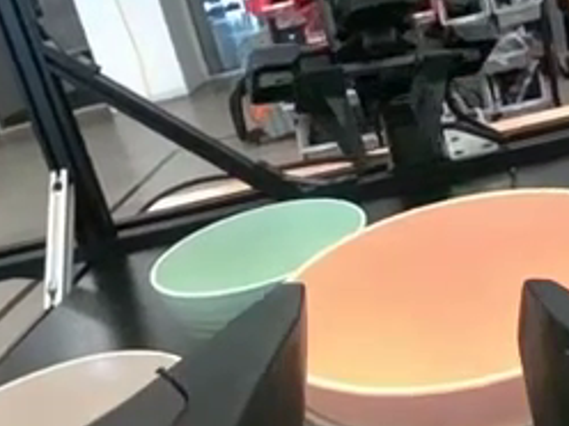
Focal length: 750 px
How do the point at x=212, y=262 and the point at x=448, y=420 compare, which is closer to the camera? The point at x=448, y=420.
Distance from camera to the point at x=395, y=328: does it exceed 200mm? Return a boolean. True
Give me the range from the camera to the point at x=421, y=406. 218mm.
